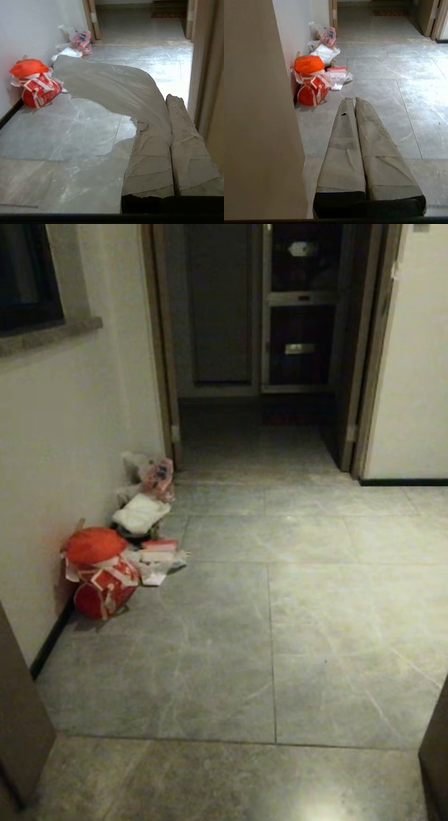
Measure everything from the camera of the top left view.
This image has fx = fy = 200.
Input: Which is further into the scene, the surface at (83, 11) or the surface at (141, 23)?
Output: surface at (141, 23)
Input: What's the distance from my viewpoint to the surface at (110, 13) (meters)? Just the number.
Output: 3.54
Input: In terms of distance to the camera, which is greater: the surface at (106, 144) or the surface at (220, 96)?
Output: surface at (106, 144)
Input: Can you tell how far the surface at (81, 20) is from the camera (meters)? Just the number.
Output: 2.21
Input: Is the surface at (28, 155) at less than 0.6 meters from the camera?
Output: No.
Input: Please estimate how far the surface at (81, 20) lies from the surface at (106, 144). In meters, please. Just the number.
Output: 1.58
